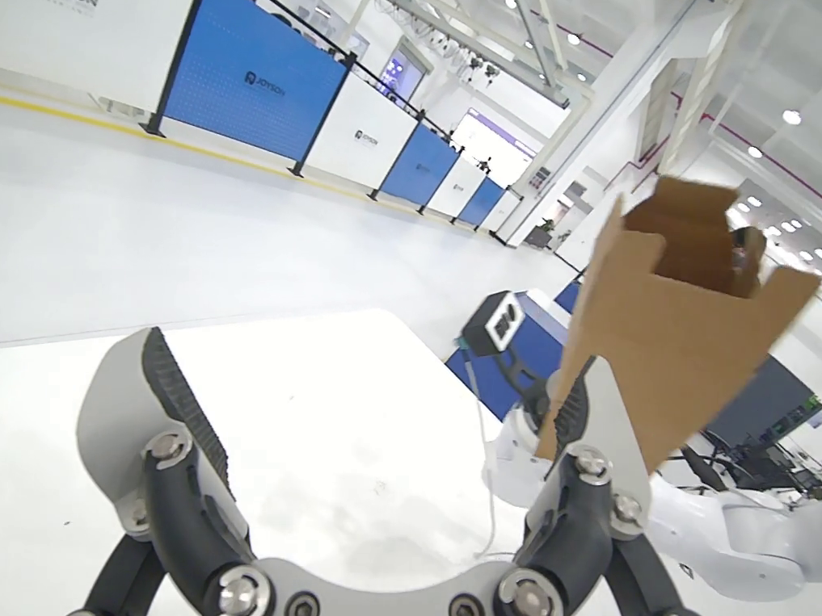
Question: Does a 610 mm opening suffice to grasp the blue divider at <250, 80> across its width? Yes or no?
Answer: no

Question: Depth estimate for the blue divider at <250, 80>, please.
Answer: The depth is 2.841 m.

